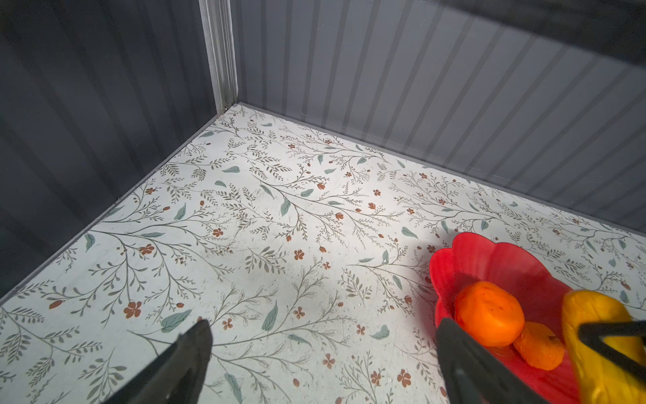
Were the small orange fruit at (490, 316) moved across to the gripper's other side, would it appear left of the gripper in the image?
yes
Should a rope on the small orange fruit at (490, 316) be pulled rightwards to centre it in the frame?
no
